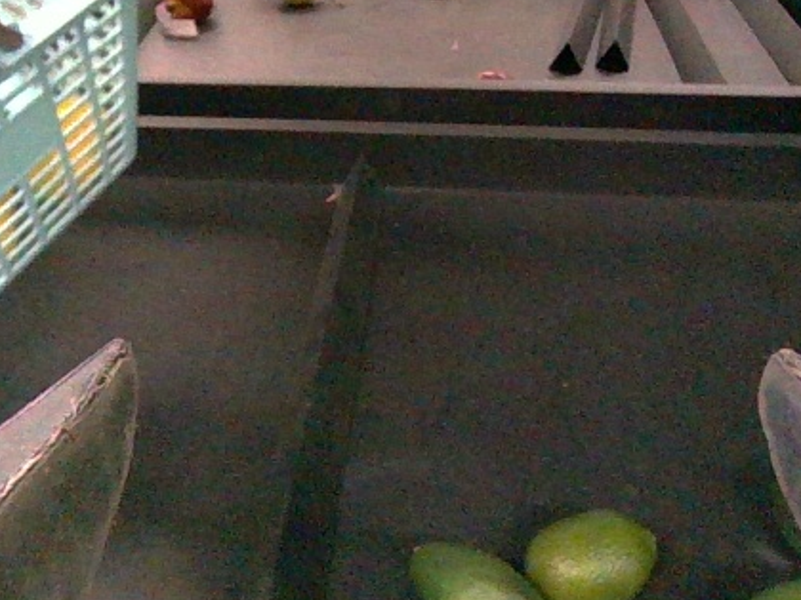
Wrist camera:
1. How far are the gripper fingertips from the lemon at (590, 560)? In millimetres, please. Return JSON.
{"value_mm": 409}
